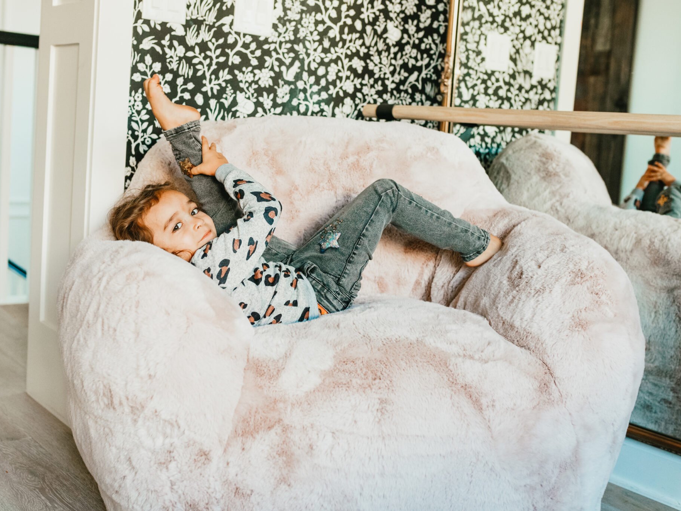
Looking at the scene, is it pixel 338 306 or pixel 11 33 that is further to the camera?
pixel 11 33

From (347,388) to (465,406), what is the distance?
211 millimetres

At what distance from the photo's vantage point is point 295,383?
1.12m

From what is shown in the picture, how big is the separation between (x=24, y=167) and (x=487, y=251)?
335cm

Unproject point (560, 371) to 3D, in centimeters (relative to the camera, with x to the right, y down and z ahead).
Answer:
(41, 22, 123)

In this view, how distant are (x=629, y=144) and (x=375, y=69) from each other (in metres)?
0.95

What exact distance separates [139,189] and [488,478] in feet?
3.60

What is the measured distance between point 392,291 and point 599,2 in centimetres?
117

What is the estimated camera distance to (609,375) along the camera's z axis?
1.24 metres

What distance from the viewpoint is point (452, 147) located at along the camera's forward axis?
1845 mm

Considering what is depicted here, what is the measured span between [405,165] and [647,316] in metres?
0.75

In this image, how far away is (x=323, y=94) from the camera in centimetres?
228

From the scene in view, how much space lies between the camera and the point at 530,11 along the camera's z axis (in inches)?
92.4

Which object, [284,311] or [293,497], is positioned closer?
[293,497]

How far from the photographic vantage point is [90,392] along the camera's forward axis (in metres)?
1.14

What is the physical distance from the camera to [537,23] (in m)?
2.33

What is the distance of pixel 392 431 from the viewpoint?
1092 millimetres

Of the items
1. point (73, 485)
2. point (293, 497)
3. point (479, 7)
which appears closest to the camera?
point (293, 497)

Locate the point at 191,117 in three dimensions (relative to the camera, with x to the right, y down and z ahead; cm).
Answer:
(-37, -34, 163)

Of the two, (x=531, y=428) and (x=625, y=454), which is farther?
(x=625, y=454)

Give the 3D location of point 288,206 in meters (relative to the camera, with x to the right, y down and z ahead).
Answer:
(-0.14, -0.13, 1.78)

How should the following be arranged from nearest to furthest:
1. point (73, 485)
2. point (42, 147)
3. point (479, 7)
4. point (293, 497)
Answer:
1. point (293, 497)
2. point (73, 485)
3. point (42, 147)
4. point (479, 7)

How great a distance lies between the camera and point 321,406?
1.10 meters
